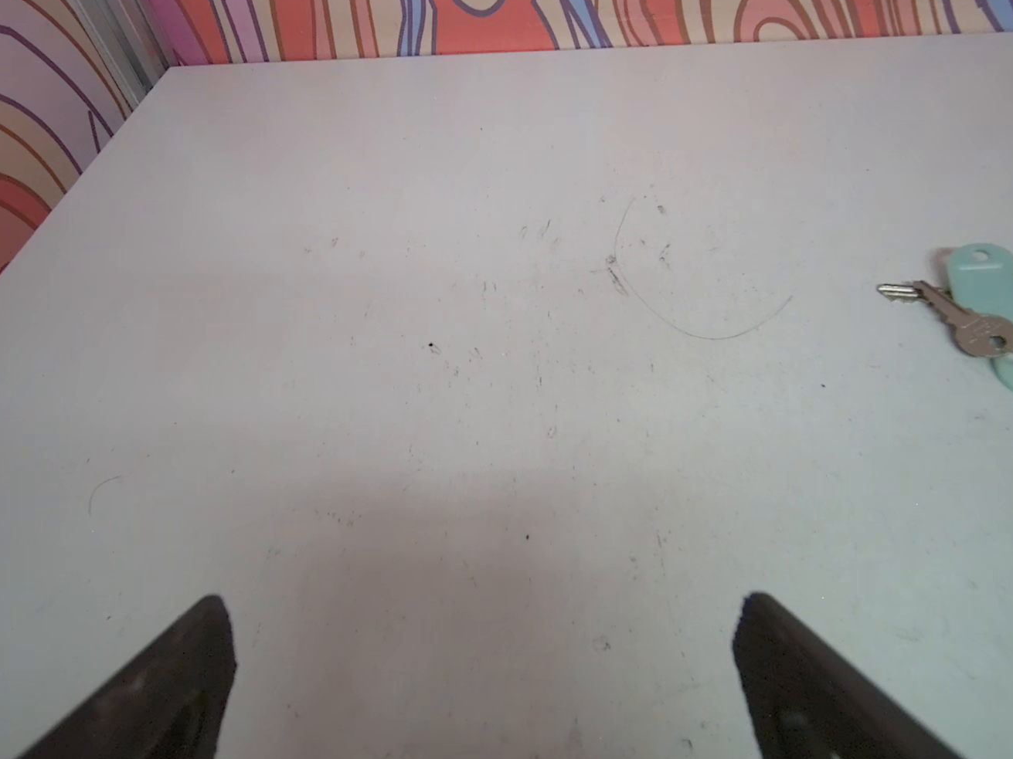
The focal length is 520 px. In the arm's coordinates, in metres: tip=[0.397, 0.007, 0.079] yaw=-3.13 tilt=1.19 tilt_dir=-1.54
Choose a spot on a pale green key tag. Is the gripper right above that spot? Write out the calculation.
Pale green key tag: at (987, 285)
Spot straight below the gripper: (493, 701)
Offset right in the image ≈ 0.208 m
Offset up in the image ≈ 0.129 m
Image right, in the arm's axes = (cos(yaw), sin(yaw)) = (cos(-3.13), sin(-3.13)) = (-1.000, -0.012)
Image up, in the arm's axes = (-sin(yaw), cos(yaw)) = (0.012, -1.000)
Move = offset right · image right + offset up · image up = 0.208 · (-1.000, -0.012) + 0.129 · (0.012, -1.000) = (-0.206, -0.131) m
Goal = tip + move = (0.397, 0.007) + (-0.206, -0.131) = (0.191, -0.124) m
Length of the move = √((-0.206)² + (-0.131)²) = 0.244 m
Lined up (within 0.02 m)? 0.244 ≥ 0.02, so no
